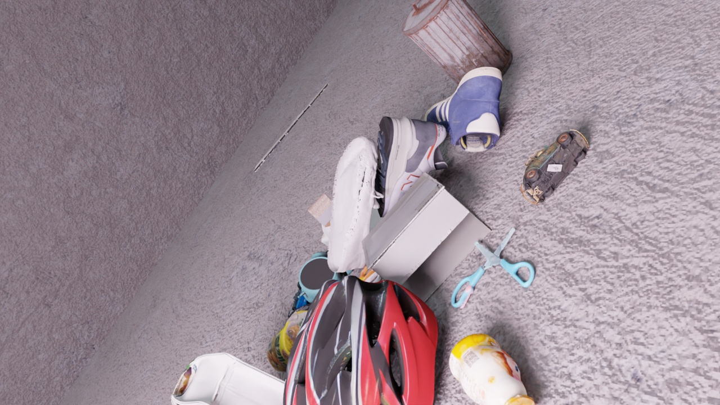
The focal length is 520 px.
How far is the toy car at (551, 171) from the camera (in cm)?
70.4
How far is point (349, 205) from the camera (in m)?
0.885
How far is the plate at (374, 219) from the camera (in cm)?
106.1
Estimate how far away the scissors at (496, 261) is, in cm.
68.5
